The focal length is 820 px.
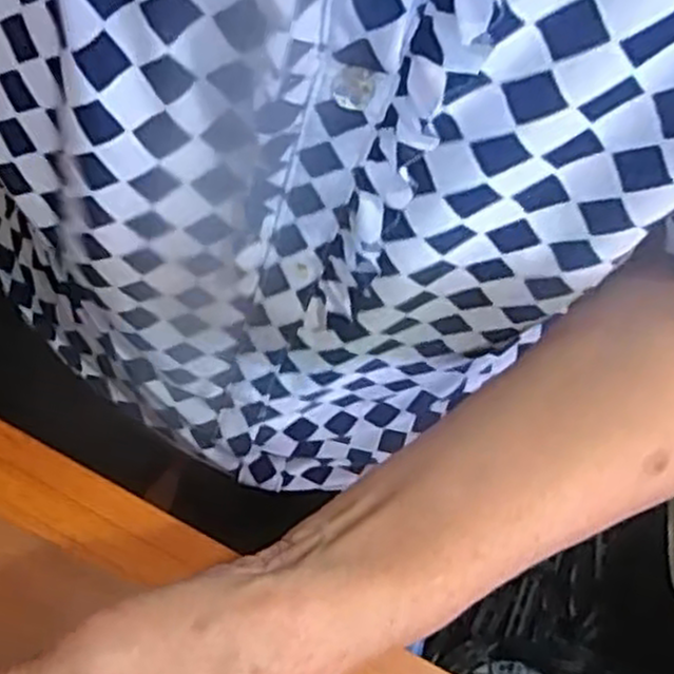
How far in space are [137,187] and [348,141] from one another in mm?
72

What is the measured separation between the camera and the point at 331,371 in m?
0.366

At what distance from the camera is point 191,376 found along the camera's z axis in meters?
0.374

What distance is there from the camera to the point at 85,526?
328 millimetres

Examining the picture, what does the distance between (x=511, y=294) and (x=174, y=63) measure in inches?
5.67

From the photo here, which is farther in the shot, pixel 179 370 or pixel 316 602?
pixel 179 370

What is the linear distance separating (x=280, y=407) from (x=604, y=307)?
150 millimetres

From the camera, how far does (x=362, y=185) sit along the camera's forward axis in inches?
10.97

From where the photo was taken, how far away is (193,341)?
1.162 ft

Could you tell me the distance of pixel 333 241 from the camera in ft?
1.008

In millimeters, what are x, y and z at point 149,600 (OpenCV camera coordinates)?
(-49, 69, 201)

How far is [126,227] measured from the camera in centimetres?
29.7

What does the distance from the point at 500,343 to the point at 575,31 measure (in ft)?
0.478

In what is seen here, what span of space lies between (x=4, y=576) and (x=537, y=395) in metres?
0.217

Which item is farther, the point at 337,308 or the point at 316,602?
the point at 337,308

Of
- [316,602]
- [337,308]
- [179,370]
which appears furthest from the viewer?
[179,370]

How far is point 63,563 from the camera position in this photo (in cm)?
31.9

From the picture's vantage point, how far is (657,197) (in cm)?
26.7

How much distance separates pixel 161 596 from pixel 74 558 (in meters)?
0.137

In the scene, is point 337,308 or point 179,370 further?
point 179,370

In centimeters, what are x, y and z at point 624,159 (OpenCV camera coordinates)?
(7.9, -4.6, 26.2)

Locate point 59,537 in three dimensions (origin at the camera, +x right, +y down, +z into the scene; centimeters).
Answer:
(-11.8, 8.4, 32.3)

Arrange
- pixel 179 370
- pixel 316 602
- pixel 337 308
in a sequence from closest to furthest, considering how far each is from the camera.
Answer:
pixel 316 602, pixel 337 308, pixel 179 370
